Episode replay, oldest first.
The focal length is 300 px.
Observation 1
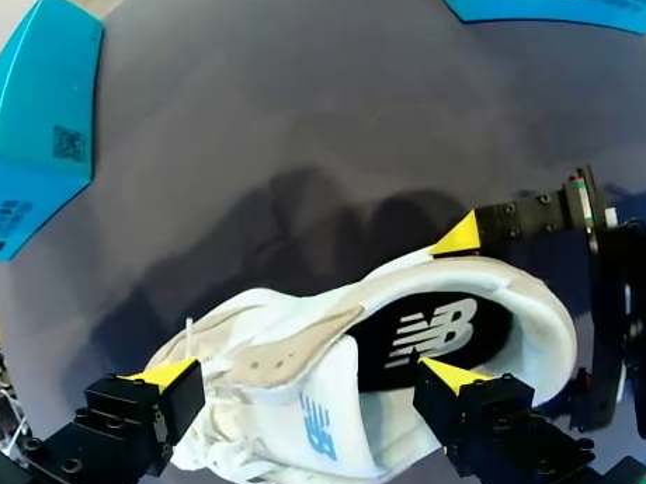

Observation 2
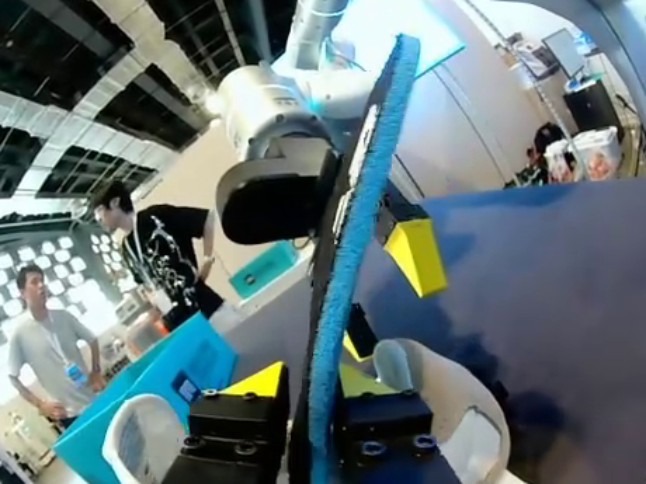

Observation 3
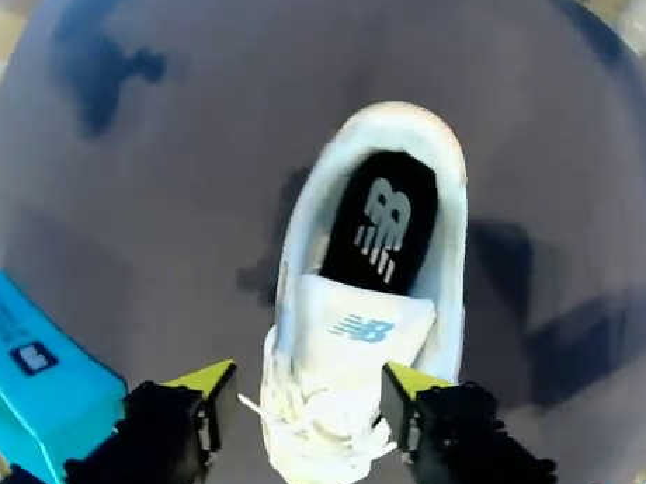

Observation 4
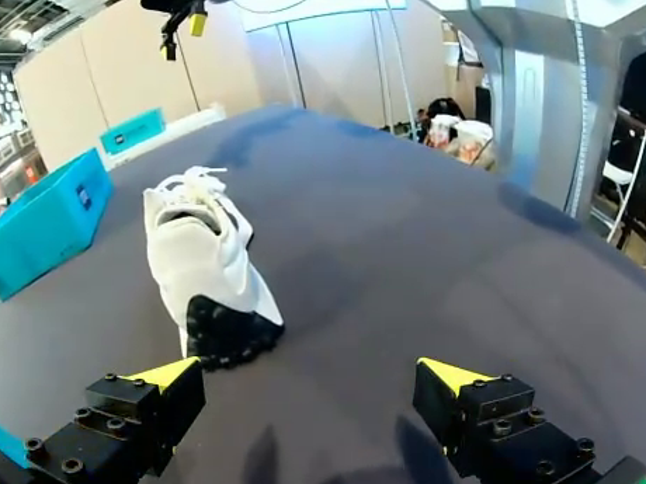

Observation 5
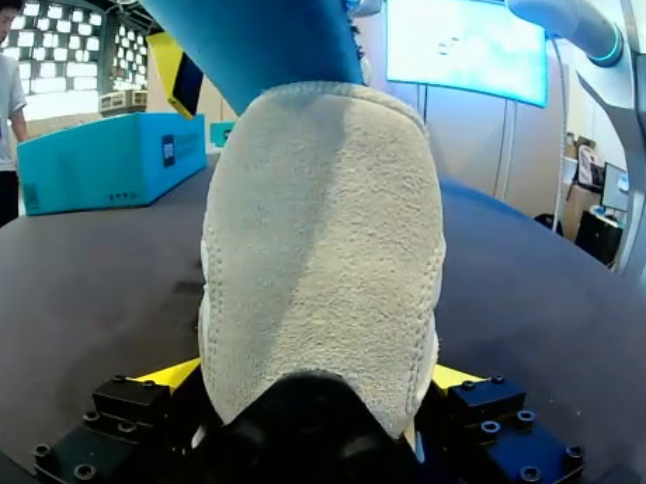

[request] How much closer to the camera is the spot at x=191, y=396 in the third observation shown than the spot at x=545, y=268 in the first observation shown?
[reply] 10.8 centimeters.
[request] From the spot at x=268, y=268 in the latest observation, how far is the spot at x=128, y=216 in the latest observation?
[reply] 37.6 centimeters.
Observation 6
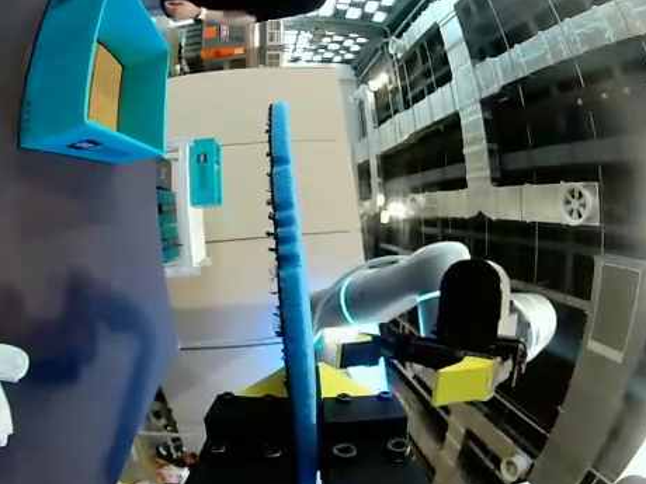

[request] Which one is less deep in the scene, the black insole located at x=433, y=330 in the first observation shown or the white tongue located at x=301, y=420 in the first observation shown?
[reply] The white tongue.
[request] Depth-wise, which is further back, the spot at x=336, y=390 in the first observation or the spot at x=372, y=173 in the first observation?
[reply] The spot at x=372, y=173 in the first observation.
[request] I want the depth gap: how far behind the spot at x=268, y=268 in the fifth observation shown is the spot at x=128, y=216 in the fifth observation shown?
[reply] 27.4 centimeters.
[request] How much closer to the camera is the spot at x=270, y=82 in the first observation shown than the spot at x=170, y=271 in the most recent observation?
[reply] 135.1 centimeters.
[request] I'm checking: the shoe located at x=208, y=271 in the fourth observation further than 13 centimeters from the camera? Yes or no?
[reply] Yes.
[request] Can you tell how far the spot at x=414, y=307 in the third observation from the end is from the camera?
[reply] 23.8 centimeters.
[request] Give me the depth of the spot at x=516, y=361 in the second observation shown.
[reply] 18.2 centimeters.
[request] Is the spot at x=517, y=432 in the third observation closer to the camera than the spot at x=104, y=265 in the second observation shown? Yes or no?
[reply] Yes.
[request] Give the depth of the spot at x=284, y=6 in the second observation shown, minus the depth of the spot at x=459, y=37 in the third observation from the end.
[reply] 190.8 centimeters.
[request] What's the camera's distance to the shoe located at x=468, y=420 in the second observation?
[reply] 8.9 centimeters.
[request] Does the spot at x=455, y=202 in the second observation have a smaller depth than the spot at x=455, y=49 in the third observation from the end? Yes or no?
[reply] Yes.
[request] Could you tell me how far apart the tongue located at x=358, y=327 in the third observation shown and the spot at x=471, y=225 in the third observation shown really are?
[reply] 14.4 centimeters.
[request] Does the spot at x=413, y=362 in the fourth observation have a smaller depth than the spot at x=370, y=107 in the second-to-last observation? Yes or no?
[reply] No.
